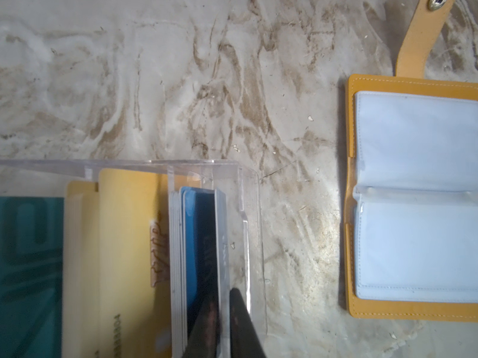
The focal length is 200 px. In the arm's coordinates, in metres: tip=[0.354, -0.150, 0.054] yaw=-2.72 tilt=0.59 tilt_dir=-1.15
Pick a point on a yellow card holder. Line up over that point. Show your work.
Yellow card holder: pixel (428, 19)
Going straight down, the gripper lands at: (220, 280)
Gap right in the image: about 0.142 m
Gap up in the image: about 0.162 m
Image right, in the arm's axes = (cos(yaw), sin(yaw)) = (cos(-2.72), sin(-2.72)) = (-0.912, -0.409)
Image up, in the arm's axes = (-sin(yaw), cos(yaw)) = (0.409, -0.912)
Move = gap right * image right + gap up * image up = 0.142 * (-0.912, -0.409) + 0.162 * (0.409, -0.912) = (-0.063, -0.206) m
Goal = tip + move = (0.354, -0.150) + (-0.063, -0.206) = (0.291, -0.356) m
Length of the move = sqrt((-0.063)^2 + (-0.206)^2) = 0.215 m
Already lined up (within 0.02 m)? 0.215 >= 0.02, so no
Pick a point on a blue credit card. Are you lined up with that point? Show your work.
Blue credit card: pixel (199, 229)
Going straight down, the gripper lands at: (220, 280)
Gap right in the image: about -0.010 m
Gap up in the image: about 0.033 m
Image right, in the arm's axes = (cos(yaw), sin(yaw)) = (cos(-2.72), sin(-2.72)) = (-0.912, -0.409)
Image up, in the arm's axes = (-sin(yaw), cos(yaw)) = (0.409, -0.912)
Move = gap right * image right + gap up * image up = -0.010 * (-0.912, -0.409) + 0.033 * (0.409, -0.912) = (0.023, -0.026) m
Goal = tip + move = (0.354, -0.150) + (0.023, -0.026) = (0.377, -0.176) m
Length of the move = sqrt(0.023^2 + (-0.026)^2) = 0.035 m
Lined up (within 0.02 m)? 0.035 >= 0.02, so no
